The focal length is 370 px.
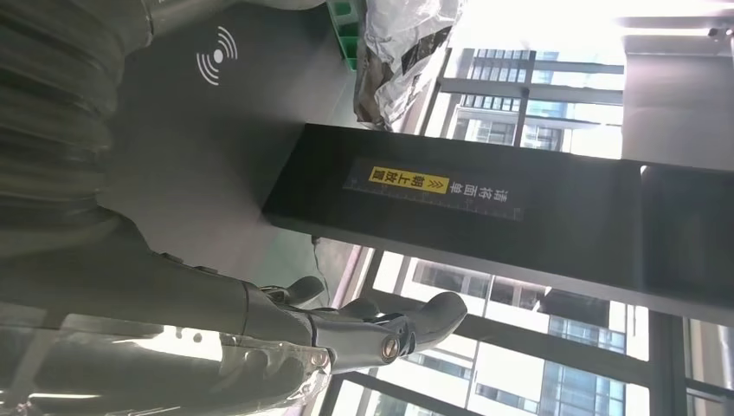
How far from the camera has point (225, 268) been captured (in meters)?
0.39
